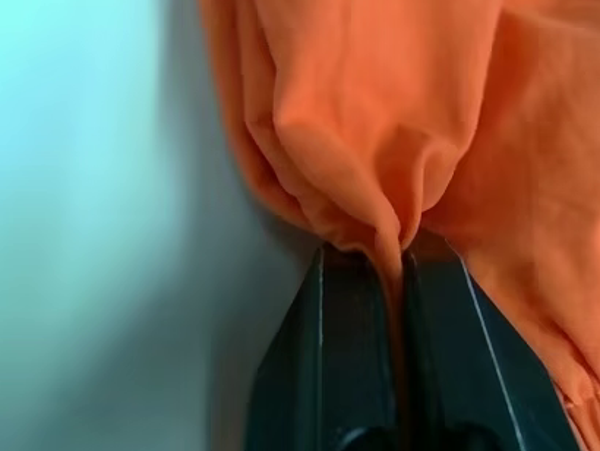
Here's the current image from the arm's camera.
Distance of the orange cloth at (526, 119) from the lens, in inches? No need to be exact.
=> The depth is 4 inches.
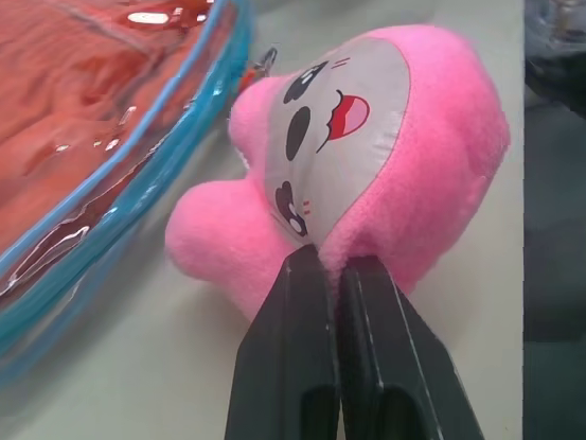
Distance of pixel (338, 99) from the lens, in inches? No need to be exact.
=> The depth is 4 inches.
